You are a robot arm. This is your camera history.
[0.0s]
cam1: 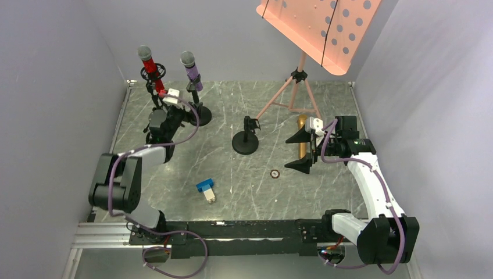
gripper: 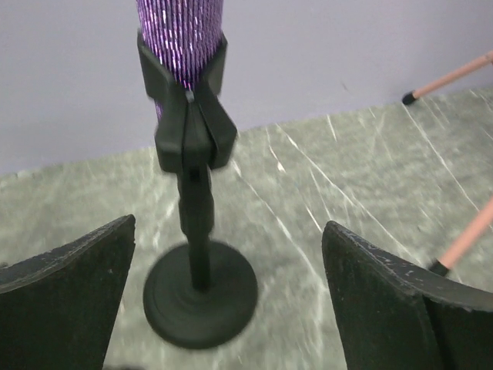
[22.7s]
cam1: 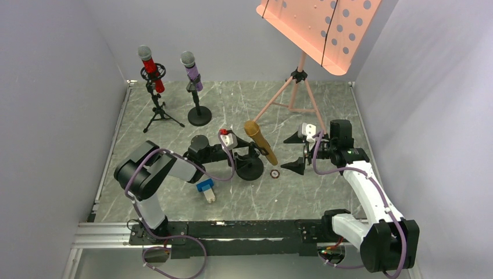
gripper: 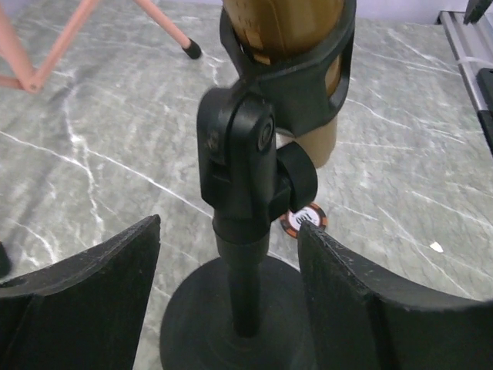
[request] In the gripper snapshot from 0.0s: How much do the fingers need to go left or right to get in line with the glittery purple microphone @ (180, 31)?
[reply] left by 0.9 inches
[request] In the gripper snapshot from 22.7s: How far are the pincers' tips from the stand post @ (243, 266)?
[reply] 0.8 inches
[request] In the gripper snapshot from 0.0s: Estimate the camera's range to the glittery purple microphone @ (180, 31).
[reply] 6.1 inches
